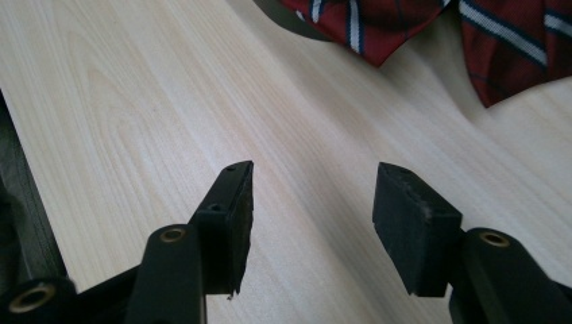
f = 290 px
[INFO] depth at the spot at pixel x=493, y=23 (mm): 122
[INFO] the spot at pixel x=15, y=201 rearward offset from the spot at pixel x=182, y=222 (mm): 103
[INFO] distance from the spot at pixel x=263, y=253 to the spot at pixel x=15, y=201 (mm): 263
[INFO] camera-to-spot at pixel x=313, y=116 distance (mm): 158
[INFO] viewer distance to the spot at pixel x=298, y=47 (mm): 170
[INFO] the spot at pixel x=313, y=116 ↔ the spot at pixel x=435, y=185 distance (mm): 69
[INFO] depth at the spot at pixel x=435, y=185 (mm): 136
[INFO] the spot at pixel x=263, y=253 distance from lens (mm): 149
